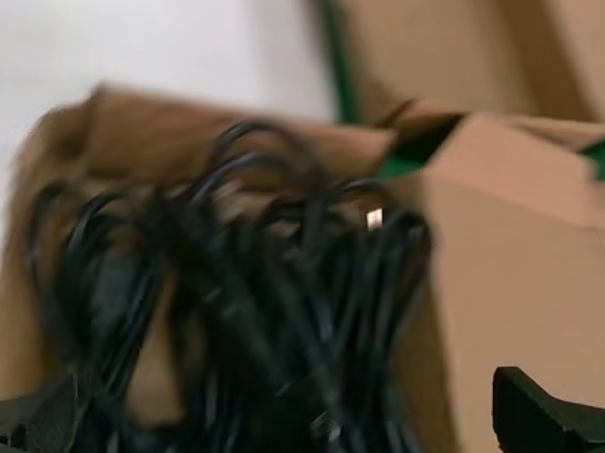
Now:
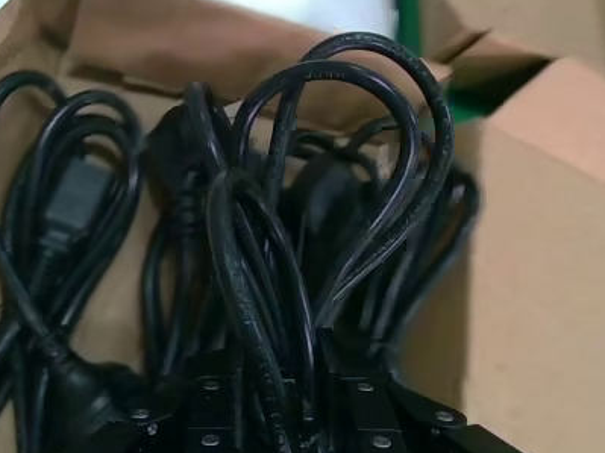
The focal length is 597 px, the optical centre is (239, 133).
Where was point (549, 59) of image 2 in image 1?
[464, 114]
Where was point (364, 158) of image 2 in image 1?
[339, 214]
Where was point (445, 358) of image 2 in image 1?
[430, 370]
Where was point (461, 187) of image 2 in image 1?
[418, 227]
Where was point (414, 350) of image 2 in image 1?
[404, 370]
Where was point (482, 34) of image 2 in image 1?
[411, 101]
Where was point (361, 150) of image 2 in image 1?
[334, 209]
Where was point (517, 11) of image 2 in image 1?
[429, 75]
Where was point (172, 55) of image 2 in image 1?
[170, 151]
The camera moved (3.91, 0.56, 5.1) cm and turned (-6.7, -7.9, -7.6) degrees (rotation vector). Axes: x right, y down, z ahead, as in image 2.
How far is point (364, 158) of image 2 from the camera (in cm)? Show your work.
Match in image 1: (339, 214)
Lens distortion: small
Corrected for the turn = (339, 214) rotated by (6.7, 7.9, 7.6) degrees = (417, 164)
Shift in x = 417 - 364 = 53 px
Pixels from centre = 417 - 239 = 178 px
Depth = (focal length · move right - pixels from centre · move ahead) / shift = (597 · 3.91 - 178 · 5.1) / 53 = (2334.27 - 907.8) / 53 = 1426.47 / 53 = 26.9 cm
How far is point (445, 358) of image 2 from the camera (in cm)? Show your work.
Match in image 1: (430, 370)
Lens distortion: small
Corrected for the turn = (430, 370) rotated by (6.7, 7.9, 7.6) degrees = (485, 331)
Shift in x = 485 - 445 = 40 px
Pixels from centre = 485 - 239 = 246 px
Depth = (focal length · move right - pixels from centre · move ahead) / shift = (597 · 3.91 - 246 · 5.1) / 40 = (2334.27 - 1254.6) / 40 = 1079.67 / 40 = 27.0 cm
